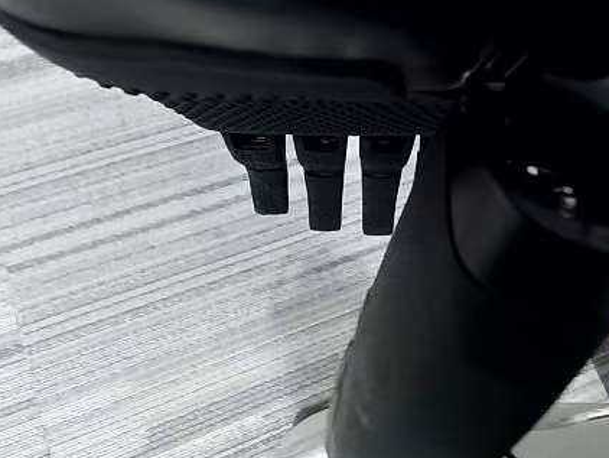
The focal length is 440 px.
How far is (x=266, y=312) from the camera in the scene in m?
0.555

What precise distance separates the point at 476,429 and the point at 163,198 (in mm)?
554

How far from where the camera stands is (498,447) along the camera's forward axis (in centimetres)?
7.5

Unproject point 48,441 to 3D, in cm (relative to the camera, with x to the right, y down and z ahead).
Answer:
(-28.1, 23.4, 54.2)

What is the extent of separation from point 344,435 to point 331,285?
0.464 metres

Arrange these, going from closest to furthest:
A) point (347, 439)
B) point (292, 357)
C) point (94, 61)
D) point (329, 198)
point (94, 61)
point (347, 439)
point (329, 198)
point (292, 357)

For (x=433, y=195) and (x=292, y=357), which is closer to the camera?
(x=433, y=195)

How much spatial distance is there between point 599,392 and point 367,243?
14.24 inches

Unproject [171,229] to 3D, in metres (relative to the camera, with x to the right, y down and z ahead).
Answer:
(-0.164, -0.001, 0.576)

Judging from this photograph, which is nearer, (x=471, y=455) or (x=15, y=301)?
(x=471, y=455)

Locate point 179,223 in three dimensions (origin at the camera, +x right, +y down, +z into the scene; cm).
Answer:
(-15.4, -0.8, 57.7)

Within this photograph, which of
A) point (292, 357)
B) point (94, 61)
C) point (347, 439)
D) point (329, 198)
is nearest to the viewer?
point (94, 61)

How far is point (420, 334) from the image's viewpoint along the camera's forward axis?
70 mm

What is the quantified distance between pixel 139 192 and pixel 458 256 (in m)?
0.575

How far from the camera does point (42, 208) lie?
584 millimetres

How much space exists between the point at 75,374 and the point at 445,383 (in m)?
0.574

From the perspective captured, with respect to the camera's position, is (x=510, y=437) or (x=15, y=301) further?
(x=15, y=301)

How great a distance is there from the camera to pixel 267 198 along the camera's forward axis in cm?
16.4

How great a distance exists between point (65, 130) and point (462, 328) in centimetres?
64.5

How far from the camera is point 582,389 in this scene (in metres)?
0.542

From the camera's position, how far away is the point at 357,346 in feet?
0.297

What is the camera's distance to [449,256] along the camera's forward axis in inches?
2.35

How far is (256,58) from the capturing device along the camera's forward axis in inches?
2.21
